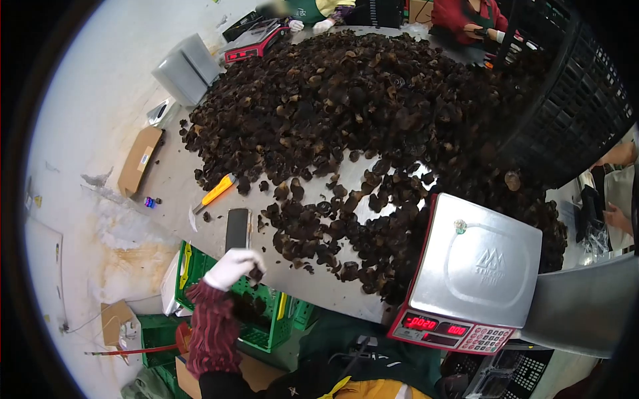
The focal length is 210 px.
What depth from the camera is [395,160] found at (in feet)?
1.623

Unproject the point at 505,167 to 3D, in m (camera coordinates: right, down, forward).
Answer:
(0.426, -0.108, 0.381)

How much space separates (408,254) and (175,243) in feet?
5.782

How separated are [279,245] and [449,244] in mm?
379

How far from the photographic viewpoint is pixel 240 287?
0.882 m

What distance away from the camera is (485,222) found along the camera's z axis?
0.325m

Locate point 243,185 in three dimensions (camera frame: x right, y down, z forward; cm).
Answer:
(-27.3, -7.3, 54.8)

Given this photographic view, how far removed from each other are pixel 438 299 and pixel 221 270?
388 mm

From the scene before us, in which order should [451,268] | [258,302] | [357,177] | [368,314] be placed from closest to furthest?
[451,268]
[368,314]
[357,177]
[258,302]

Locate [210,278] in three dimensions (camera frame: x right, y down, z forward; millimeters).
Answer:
(-228, 122, 300)

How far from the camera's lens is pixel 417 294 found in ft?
1.018

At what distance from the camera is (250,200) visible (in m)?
0.542

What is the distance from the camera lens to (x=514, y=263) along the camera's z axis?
28.7cm

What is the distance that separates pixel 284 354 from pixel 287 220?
78.0 cm

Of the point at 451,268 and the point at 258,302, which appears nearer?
the point at 451,268

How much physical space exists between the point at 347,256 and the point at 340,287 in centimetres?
7.3

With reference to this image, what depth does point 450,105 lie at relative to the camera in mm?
386

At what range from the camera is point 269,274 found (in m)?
0.475

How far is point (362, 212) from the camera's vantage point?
1.581 feet

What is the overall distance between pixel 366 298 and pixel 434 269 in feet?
0.572

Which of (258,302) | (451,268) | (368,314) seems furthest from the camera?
(258,302)
